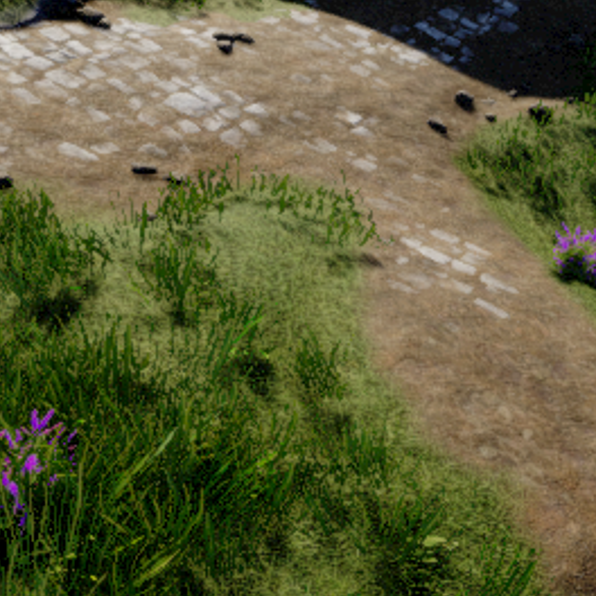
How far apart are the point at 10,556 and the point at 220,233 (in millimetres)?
3596

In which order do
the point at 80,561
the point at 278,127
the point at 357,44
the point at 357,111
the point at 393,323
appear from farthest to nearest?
the point at 357,44
the point at 357,111
the point at 278,127
the point at 393,323
the point at 80,561

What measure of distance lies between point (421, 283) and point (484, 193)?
3.21 metres

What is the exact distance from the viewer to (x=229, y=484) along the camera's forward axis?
13.6ft

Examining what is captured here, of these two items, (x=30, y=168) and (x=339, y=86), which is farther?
(x=339, y=86)

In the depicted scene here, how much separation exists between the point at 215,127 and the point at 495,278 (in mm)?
3920

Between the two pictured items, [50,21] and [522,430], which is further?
[50,21]

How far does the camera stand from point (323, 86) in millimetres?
10082

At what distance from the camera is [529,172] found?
31.2ft

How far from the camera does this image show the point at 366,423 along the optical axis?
4.80 meters

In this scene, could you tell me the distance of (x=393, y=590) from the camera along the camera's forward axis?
151 inches

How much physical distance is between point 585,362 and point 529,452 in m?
1.46

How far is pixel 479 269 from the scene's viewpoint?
7.06 meters

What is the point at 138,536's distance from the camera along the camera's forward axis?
12.3 feet

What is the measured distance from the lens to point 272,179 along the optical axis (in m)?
7.78

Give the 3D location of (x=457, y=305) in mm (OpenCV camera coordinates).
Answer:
(1431, 80, 6218)

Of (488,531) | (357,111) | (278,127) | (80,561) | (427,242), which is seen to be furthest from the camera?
(357,111)

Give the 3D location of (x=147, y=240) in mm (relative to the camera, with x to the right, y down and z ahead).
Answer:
(-1181, -455, 6331)

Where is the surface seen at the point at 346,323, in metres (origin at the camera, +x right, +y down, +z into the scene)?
(0.42, 0.22, 5.74)

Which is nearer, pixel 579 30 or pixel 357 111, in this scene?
pixel 357 111

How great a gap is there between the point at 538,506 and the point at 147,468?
93.1 inches

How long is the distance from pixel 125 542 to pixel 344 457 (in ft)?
4.38

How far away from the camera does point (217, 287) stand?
584cm
